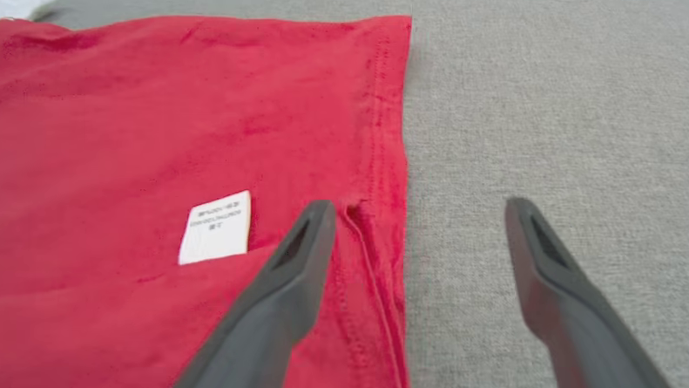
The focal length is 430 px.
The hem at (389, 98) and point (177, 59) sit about 132 millimetres from each other.
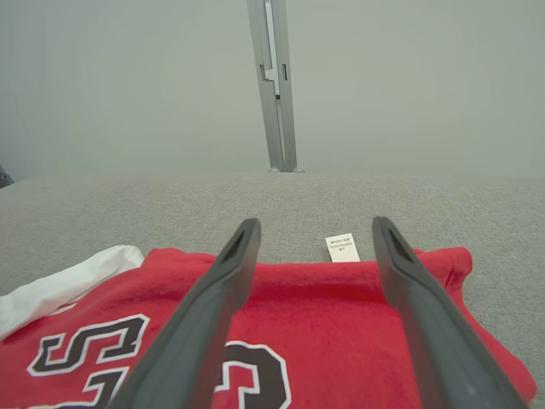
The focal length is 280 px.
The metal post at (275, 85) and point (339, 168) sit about 268 millimetres from each other.
